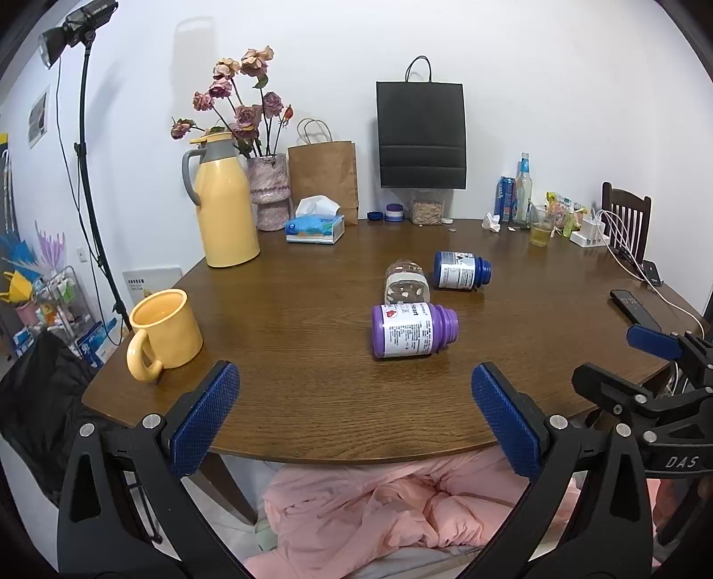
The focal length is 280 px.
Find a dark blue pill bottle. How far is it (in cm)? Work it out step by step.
Pixel: (461, 271)
Opposite edges: (461, 290), (464, 252)
Size in pixels = √((464 − 461)² + (290 − 252)²) = 38 px
True size ≈ 6.4 cm
Depth = focal length × true size / size in pixels = 280 × 6.4 / 38 = 47.2 cm
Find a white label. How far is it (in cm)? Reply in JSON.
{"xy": [411, 329], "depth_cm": 29.6}
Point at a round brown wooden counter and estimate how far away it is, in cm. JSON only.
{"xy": [311, 401], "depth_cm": 27.3}
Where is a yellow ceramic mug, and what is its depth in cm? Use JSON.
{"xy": [163, 332], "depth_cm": 28.1}
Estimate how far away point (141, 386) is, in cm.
26.8
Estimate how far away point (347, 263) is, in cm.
58.3
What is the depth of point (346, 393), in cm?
28.2
